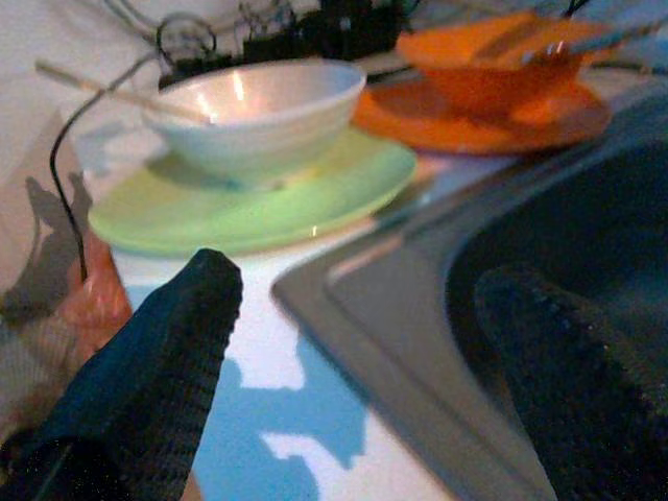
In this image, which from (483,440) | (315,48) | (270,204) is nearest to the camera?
(483,440)

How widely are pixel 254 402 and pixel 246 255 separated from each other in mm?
101

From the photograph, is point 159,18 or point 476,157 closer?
point 476,157

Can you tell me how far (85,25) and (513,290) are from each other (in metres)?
0.771

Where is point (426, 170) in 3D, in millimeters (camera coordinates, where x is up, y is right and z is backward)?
(55, 70, -311)

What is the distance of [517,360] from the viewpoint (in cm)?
8.5

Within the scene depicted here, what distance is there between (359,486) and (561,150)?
0.945 feet

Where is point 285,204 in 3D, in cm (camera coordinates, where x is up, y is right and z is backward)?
(2.7, -3.1, -27.9)

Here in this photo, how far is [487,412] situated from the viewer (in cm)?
14.7

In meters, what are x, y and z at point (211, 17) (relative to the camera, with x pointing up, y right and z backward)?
(0.390, -0.208, -0.713)

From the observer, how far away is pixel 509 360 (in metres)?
0.087

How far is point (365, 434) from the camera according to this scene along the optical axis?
147 mm

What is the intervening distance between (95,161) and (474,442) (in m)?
0.450

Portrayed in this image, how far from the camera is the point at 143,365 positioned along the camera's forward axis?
0.202 feet

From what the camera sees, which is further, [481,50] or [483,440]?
[481,50]

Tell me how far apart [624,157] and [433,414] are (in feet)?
0.925

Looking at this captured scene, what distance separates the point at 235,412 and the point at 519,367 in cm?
11.8

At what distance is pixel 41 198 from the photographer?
715mm

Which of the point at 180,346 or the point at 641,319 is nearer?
the point at 180,346

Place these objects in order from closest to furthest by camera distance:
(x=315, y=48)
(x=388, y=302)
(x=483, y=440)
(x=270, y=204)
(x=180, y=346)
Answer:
(x=180, y=346) → (x=483, y=440) → (x=388, y=302) → (x=270, y=204) → (x=315, y=48)

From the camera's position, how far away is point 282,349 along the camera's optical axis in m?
0.186

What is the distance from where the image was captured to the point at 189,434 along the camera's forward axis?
0.236ft

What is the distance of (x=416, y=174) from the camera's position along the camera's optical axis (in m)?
0.307
